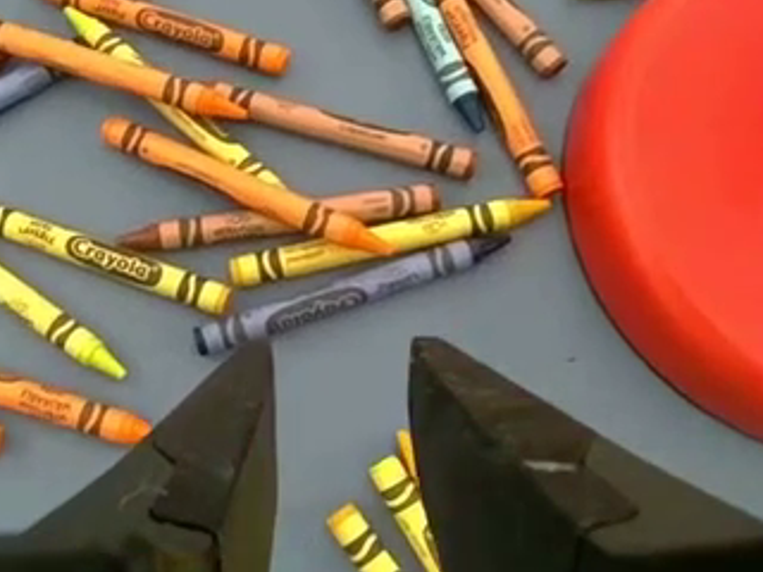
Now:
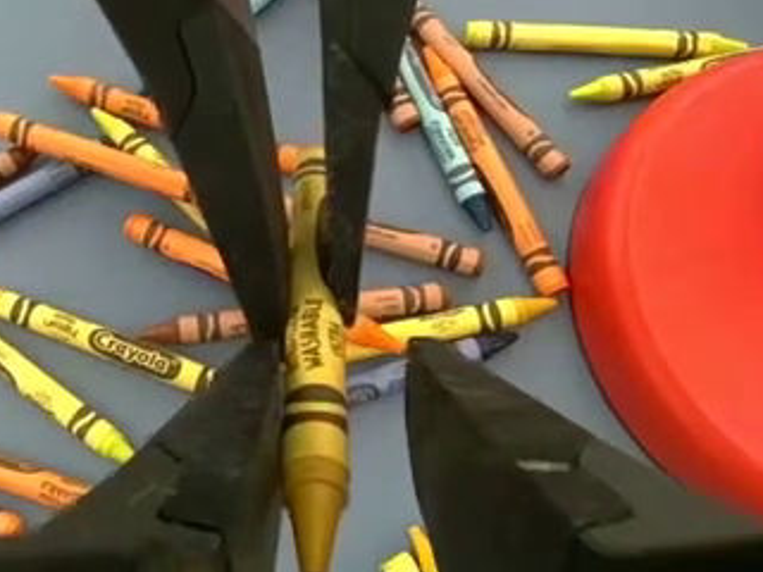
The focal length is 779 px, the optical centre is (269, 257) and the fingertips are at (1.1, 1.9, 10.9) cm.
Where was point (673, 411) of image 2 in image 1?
[668, 310]
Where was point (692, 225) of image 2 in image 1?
[692, 120]
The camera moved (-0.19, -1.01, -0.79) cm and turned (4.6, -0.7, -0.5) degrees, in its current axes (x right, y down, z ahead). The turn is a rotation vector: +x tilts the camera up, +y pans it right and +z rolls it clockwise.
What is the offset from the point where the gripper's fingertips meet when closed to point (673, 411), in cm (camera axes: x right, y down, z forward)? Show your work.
Match in image 1: (668, 310)
Lens distortion: small
With the camera's turn undone = (668, 310) rotated by (-4.6, 0.7, 0.5) degrees = (683, 377)
Parallax in y = 377 − 411 = -34 px
Pixels from centre = 377 − 257 = 120 px
Depth = (focal length × move down − pixels from centre × move ahead) / parallax = (779 × (-1.01) − 120 × (-0.79)) / (-34) = (-786.79 − (-94.8)) / (-34) = -691.99 / (-34) = 20.4 cm
Right of the camera = (x − centre x) × depth / focal length = (673 − 269) × 20.4 / 779 = 10.6 cm
Down from the camera = (y − centre y) × depth / focal length = (411 − 257) × 20.4 / 779 = 4.0 cm
Offset = (right, down, depth) − fingertips = (10.6, 4.0, 20.4) − (1.1, 1.9, 10.9) = (9.5, 2.1, 9.5) cm
Would the fingertips close on that exact spot? no
